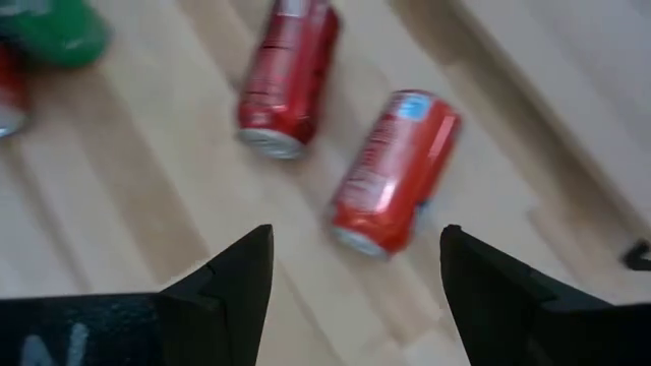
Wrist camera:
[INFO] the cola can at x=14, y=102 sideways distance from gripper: left 253 millimetres
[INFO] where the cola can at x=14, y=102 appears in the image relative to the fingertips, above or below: above
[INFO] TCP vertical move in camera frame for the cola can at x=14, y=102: up
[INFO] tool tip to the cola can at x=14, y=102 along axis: 161 millimetres
